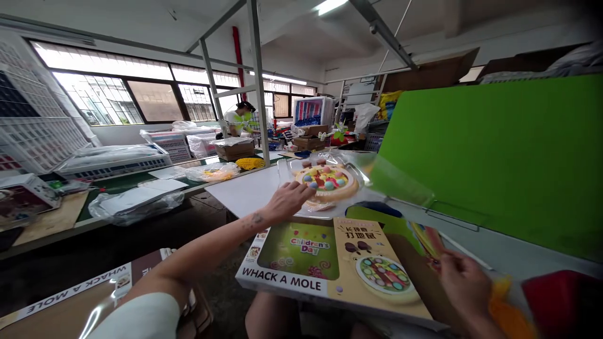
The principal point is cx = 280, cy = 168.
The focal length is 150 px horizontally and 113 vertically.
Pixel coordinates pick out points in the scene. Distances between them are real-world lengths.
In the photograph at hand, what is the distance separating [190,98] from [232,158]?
3647 mm

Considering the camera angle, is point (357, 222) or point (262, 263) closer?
point (262, 263)

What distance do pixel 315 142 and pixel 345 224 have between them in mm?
1242

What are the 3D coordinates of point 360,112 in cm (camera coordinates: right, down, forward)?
(114.0, -106.1, 208.8)

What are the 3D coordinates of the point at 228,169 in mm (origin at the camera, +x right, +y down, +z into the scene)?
(-354, 9, 1008)

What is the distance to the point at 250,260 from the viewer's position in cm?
38.2

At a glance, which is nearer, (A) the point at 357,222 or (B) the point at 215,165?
(A) the point at 357,222

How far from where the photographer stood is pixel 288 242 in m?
0.499

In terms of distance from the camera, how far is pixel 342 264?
0.357 metres

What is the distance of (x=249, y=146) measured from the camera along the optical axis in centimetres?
147.3

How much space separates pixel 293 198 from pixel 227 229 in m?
0.151

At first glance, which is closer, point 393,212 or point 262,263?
point 262,263

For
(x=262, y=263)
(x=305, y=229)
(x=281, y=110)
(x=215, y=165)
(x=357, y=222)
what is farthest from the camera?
(x=281, y=110)

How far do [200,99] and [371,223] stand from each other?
5.526 m

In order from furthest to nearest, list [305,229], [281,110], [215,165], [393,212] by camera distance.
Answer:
[281,110]
[215,165]
[393,212]
[305,229]

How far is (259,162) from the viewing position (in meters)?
1.180

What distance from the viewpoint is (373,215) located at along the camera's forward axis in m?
0.614

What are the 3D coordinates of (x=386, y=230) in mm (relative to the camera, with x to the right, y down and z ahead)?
(393, 305, 541)

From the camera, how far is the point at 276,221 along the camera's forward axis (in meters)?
0.304

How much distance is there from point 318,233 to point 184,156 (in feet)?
13.228

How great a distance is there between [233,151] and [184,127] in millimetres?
3137

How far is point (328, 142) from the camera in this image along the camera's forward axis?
1.798m

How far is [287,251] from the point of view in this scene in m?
0.465
